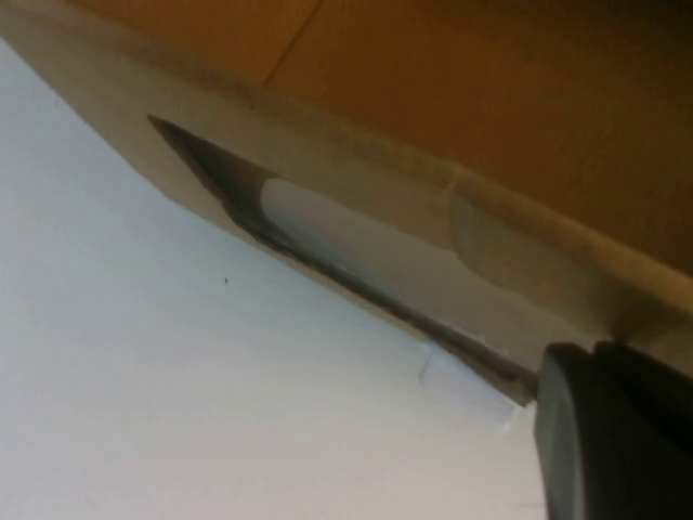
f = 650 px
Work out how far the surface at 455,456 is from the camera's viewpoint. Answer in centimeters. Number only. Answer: 35.8
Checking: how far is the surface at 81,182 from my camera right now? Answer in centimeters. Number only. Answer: 47.6
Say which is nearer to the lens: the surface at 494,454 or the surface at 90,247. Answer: surface at 494,454
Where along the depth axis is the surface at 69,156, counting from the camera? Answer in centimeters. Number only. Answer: 48.8
